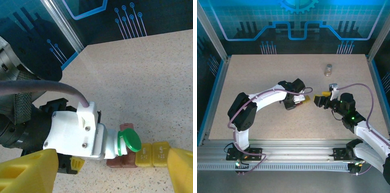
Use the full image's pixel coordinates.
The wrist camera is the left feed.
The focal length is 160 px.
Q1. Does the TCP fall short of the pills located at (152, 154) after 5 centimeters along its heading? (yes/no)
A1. yes

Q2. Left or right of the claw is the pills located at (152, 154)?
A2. right

